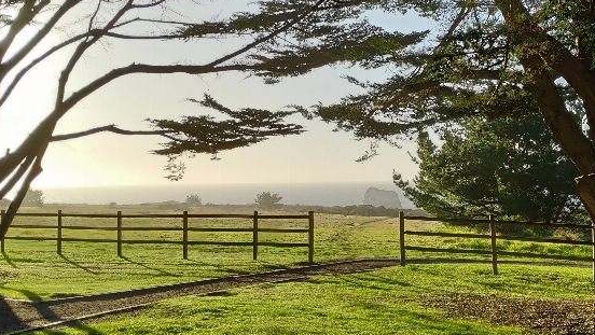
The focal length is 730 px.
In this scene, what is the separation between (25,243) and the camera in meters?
20.9

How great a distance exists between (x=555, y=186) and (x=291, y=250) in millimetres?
9016

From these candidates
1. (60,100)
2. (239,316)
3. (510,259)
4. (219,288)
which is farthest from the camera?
(510,259)

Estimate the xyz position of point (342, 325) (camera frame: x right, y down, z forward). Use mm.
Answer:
(472, 1651, 7768)

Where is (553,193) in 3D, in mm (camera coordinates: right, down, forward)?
(7958, 802, 22646)

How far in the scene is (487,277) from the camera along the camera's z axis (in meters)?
13.0

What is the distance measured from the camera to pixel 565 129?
31.6 feet

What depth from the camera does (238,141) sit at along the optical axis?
47.7 ft

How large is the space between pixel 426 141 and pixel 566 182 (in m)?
4.76

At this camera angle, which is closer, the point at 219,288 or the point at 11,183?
the point at 219,288

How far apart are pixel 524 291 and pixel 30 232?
19.4m

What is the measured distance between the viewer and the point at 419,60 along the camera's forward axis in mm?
10341

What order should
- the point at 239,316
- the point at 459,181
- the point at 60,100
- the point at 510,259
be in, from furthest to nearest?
1. the point at 459,181
2. the point at 510,259
3. the point at 60,100
4. the point at 239,316

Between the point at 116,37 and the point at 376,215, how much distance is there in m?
24.5

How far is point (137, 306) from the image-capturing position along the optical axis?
8.91m

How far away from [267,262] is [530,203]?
10.6 meters

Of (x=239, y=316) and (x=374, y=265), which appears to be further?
(x=374, y=265)

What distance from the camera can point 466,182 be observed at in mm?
23544

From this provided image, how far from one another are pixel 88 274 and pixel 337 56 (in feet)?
19.5

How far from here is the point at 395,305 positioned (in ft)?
30.9

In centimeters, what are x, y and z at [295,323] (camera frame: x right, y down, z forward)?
(-1, 163, 778)

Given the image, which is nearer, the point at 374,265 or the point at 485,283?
the point at 485,283

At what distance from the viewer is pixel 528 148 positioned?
22.9 metres
